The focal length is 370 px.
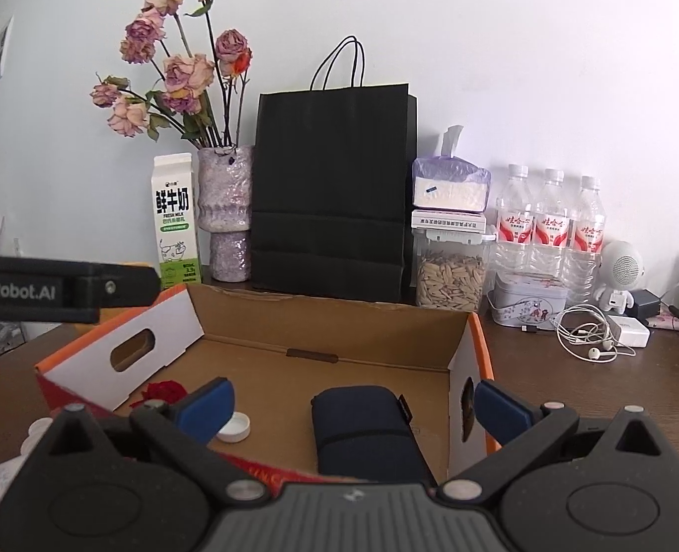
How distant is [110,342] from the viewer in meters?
0.290

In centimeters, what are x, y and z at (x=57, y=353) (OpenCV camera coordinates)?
(-23.2, 6.0, 23.3)

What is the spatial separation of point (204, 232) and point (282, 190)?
0.203m

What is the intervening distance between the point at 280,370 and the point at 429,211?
10.77 inches

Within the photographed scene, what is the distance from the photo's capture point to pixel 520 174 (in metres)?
0.507

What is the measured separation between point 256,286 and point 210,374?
277mm

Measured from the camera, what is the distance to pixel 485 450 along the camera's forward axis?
0.574ft

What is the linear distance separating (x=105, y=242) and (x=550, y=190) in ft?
3.532

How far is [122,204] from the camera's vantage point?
2.750 feet

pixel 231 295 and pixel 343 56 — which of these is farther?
pixel 343 56

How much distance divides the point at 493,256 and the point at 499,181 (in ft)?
0.421

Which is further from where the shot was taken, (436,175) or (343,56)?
(343,56)

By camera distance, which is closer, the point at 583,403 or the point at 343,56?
the point at 583,403

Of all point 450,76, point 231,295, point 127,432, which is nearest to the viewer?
point 127,432

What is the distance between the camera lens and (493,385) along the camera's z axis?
117 mm

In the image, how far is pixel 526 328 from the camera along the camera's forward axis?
1.501 ft

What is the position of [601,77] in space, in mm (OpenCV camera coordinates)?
(432, -343, 437)

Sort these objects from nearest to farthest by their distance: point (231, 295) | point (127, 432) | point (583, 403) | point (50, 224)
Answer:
1. point (127, 432)
2. point (583, 403)
3. point (231, 295)
4. point (50, 224)

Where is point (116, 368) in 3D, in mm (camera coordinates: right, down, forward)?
(-219, 87, 306)

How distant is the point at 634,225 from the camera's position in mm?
483

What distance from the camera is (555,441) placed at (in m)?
0.066

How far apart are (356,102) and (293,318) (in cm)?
32.5

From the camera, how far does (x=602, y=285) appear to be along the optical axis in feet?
1.647
